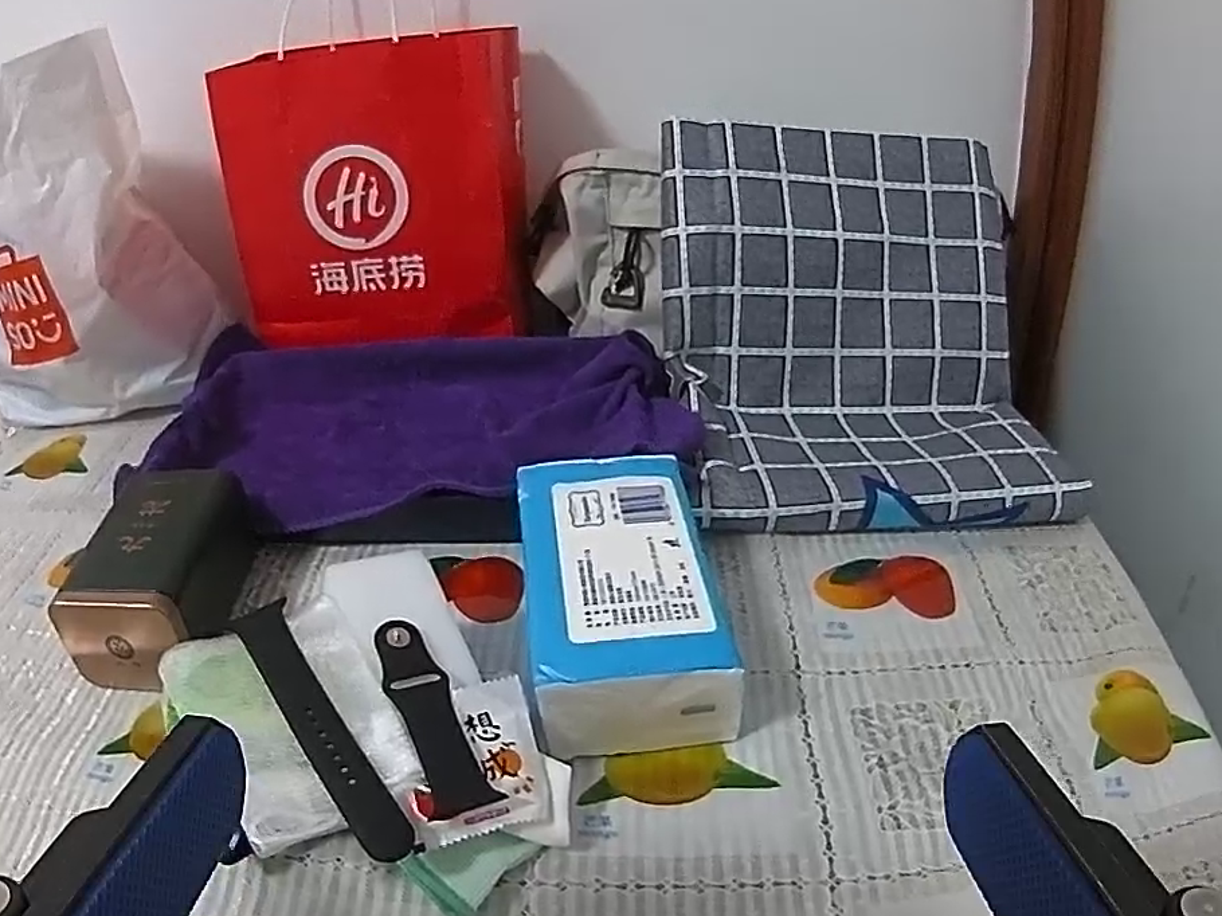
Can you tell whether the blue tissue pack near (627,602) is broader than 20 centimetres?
no
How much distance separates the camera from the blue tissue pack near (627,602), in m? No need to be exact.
0.37 metres
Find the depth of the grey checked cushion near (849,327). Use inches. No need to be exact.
23 inches
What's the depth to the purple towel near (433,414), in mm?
614 millimetres
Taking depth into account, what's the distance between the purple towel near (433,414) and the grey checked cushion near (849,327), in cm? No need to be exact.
32 centimetres
